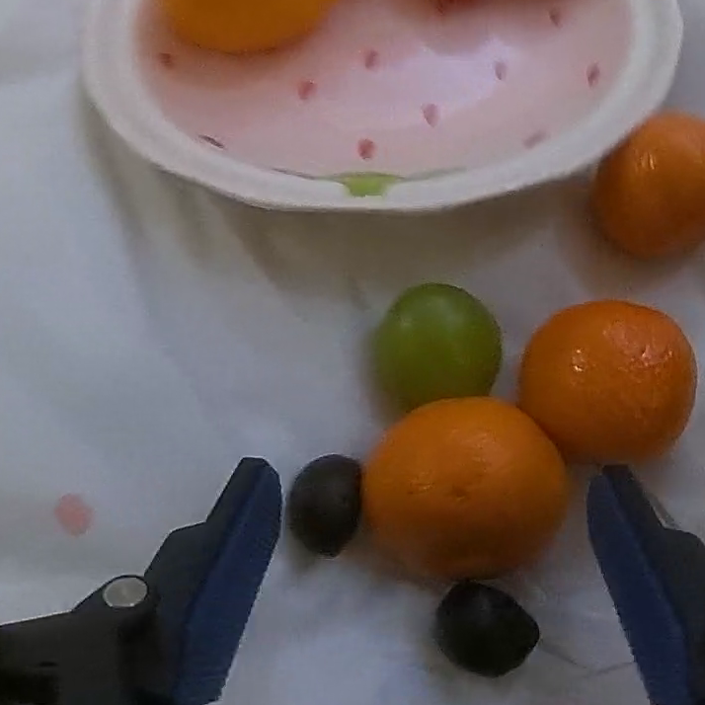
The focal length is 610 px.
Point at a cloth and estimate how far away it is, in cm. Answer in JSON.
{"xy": [20, 347], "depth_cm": 13.4}
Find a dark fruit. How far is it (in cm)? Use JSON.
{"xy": [486, 632], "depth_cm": 11.8}
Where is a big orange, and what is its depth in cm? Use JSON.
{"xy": [464, 485], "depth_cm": 11.8}
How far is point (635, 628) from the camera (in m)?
0.085
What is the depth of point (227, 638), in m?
0.083
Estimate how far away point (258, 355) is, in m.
0.149
